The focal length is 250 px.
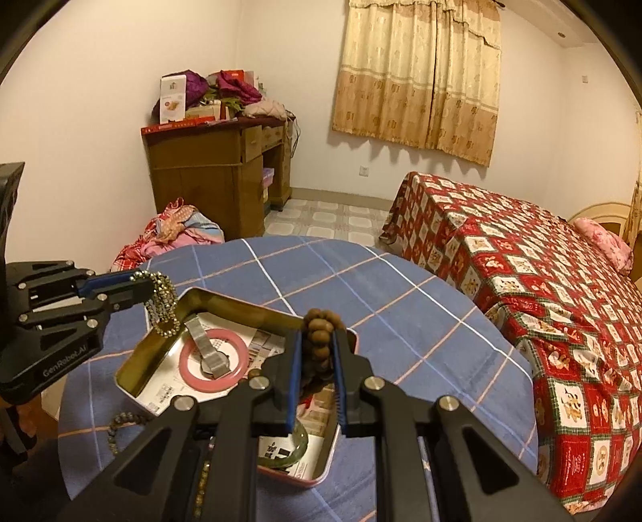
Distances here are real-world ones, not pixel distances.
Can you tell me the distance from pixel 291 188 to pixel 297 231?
70.6 centimetres

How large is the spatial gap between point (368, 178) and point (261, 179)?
1.175 meters

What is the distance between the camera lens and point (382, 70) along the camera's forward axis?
144.3 centimetres

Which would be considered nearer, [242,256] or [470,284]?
[242,256]

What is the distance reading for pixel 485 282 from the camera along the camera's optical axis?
1.480 feet

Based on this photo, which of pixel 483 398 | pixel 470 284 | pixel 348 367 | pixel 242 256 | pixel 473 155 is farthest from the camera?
pixel 473 155

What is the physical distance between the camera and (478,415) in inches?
7.37

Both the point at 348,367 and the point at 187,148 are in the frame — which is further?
the point at 187,148

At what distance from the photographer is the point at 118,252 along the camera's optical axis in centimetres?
95.9

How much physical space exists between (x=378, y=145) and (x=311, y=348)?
2.229 metres

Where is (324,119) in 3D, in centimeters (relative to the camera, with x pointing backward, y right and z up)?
(-183.5, 9.5, 133.8)

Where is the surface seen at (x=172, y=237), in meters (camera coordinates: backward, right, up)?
(-1.008, -0.657, 0.167)

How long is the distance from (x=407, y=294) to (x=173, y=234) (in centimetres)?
105.6

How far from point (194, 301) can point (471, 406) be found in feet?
1.127

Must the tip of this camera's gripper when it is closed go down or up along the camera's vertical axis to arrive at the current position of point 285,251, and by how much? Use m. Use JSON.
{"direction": "up", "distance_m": 0.074}

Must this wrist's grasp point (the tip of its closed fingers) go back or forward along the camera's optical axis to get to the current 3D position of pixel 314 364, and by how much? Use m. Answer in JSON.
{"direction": "back", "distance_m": 0.022}

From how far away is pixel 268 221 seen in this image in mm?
1886

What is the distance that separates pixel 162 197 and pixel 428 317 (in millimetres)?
1426

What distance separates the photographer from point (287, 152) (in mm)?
1880

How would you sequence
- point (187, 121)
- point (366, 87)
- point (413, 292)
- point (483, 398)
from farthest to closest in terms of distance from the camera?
point (366, 87) → point (187, 121) → point (413, 292) → point (483, 398)

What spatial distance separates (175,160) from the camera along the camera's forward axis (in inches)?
40.58

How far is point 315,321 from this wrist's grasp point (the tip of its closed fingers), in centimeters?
1.6

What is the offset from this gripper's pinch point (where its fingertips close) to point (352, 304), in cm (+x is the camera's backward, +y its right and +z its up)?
(-20.0, 5.2, -0.5)

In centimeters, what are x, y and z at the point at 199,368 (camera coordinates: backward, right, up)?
(-22.8, -12.1, -10.1)

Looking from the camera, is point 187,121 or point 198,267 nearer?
point 198,267

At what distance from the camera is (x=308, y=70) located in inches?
61.45

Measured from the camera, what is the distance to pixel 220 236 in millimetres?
1180
